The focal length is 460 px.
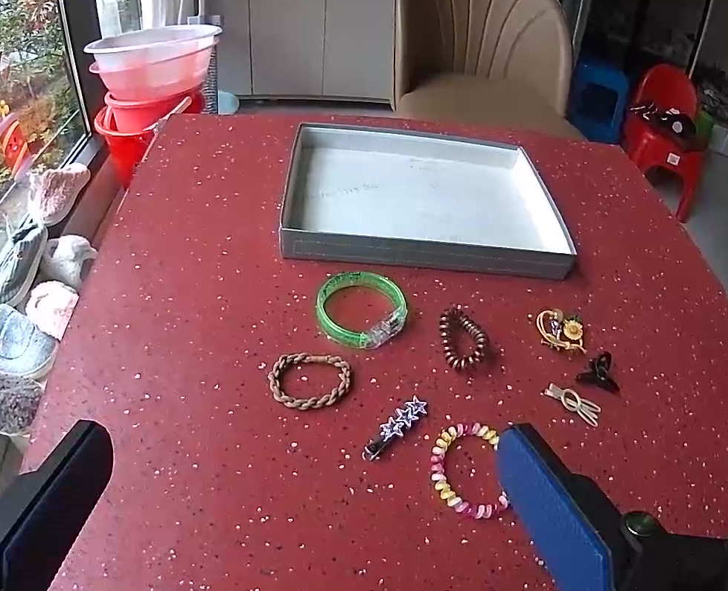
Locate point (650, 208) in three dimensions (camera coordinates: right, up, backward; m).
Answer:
(0.438, 0.127, -0.590)

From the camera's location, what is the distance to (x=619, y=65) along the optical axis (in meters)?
1.71

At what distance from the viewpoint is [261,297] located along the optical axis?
38.9 centimetres

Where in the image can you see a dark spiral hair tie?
[463, 336]

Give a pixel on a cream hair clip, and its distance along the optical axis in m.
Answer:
(575, 403), 0.346 m

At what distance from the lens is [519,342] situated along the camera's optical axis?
0.39 meters

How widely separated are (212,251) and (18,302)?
2.256 feet

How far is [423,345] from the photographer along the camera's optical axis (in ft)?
1.23

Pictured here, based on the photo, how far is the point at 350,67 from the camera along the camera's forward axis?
169.6cm

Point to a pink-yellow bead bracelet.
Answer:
(463, 473)

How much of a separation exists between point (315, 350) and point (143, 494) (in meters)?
0.17

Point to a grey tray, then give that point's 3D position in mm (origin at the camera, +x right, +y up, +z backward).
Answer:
(428, 254), at (60, 37, -423)

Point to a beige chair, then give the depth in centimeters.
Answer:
(476,37), 113.5 centimeters

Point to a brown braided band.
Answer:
(310, 381)

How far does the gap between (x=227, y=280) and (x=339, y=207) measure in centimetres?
14.9

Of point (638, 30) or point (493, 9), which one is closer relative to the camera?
point (493, 9)

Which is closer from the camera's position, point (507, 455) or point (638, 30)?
point (507, 455)

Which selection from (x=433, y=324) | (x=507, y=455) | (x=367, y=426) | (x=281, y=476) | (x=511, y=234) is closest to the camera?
(x=507, y=455)

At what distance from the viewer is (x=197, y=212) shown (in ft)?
1.50

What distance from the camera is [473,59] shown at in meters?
1.17

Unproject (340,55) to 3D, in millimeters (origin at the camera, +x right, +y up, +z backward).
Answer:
(-70, 957, -1656)

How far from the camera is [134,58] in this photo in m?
0.93

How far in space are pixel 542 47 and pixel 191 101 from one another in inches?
39.00
